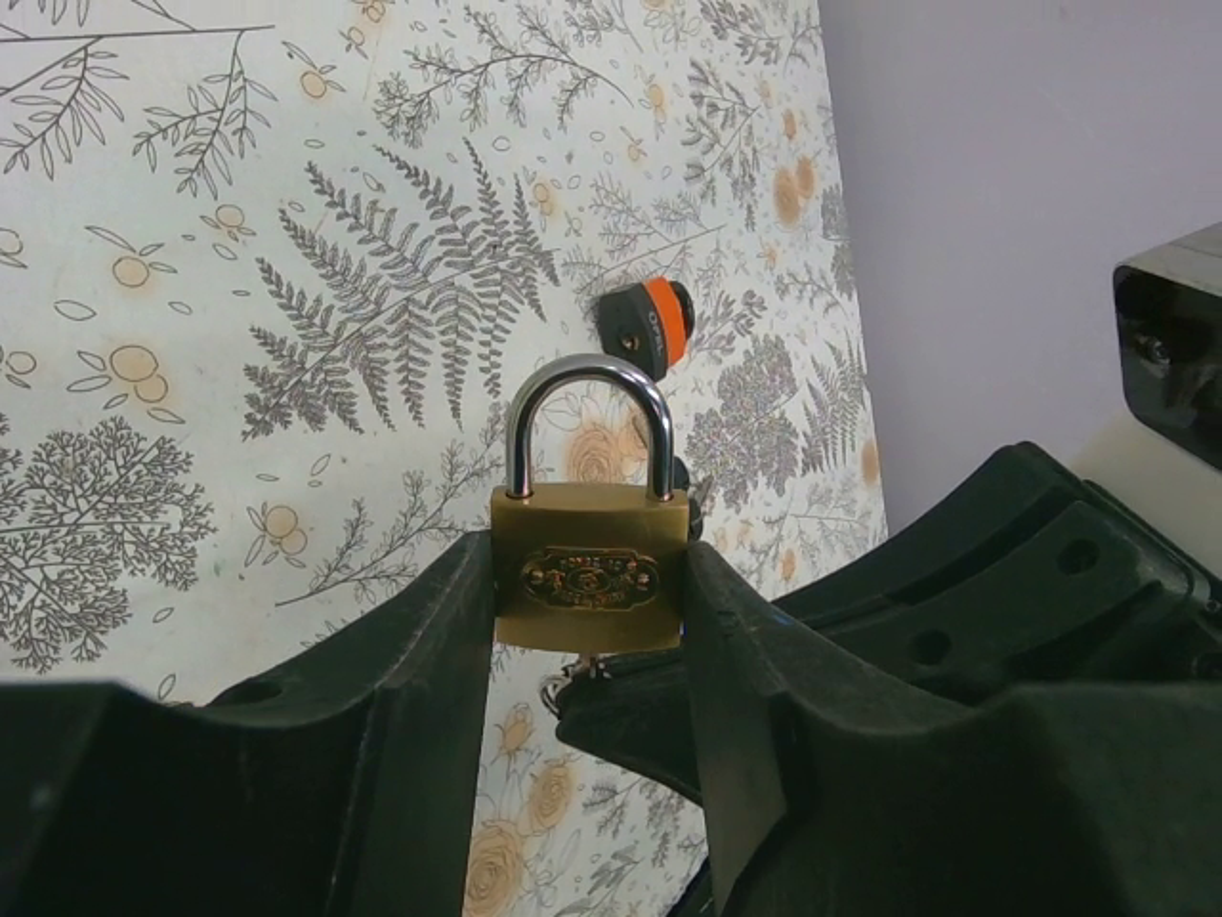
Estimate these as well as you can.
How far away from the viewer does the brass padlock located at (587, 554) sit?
That's 5.4 in.
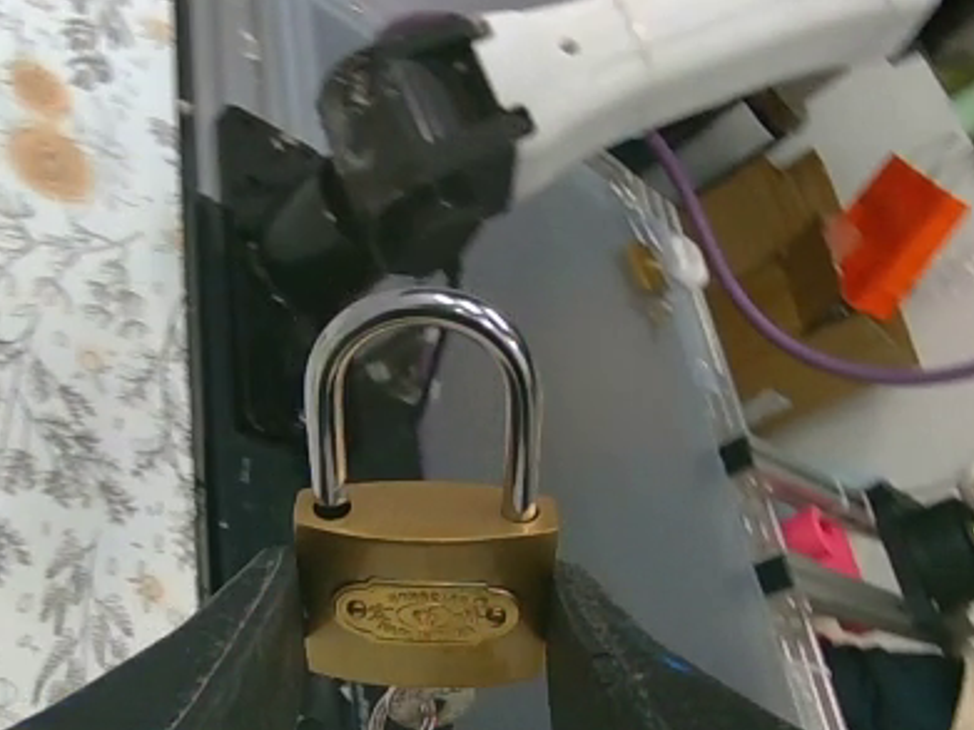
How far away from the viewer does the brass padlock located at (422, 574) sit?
That's 5.3 in.
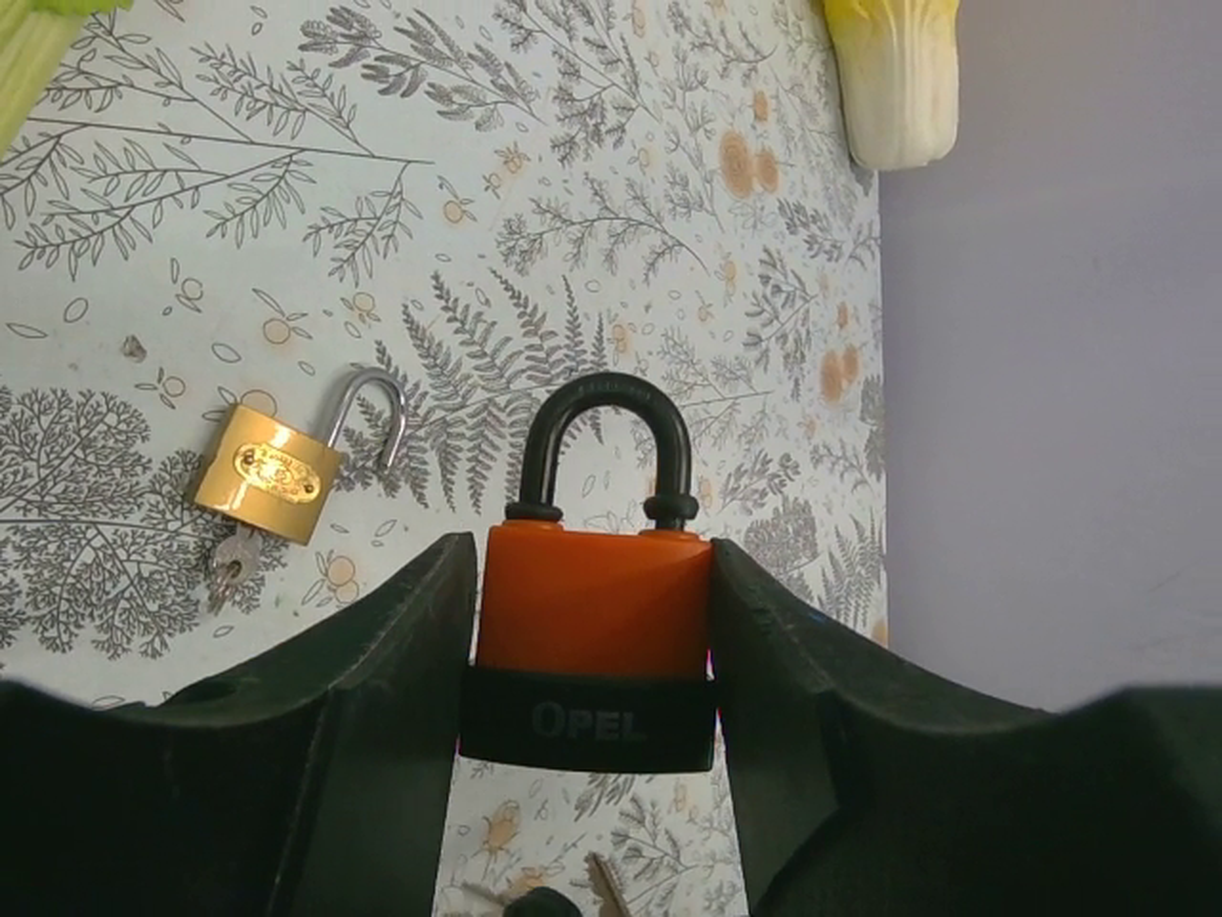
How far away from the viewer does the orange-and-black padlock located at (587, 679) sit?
That's 5.0 in.
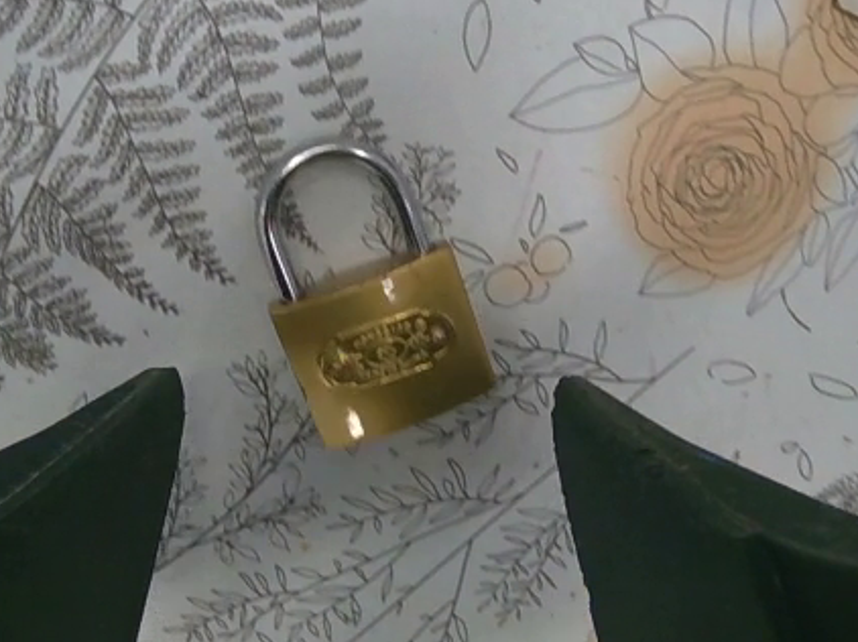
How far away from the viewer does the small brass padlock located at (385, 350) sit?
That's 6.0 in.
